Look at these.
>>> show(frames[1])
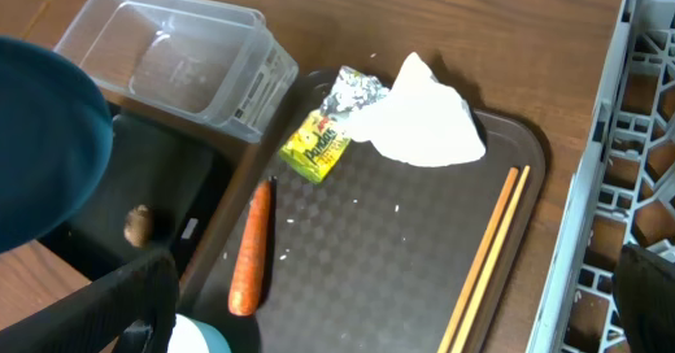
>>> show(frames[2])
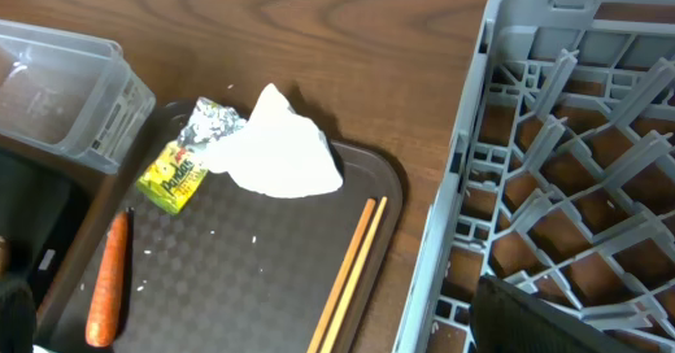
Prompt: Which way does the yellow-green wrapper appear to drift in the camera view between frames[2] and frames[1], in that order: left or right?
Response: right

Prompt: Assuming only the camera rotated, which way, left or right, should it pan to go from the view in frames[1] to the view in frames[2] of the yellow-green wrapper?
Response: right

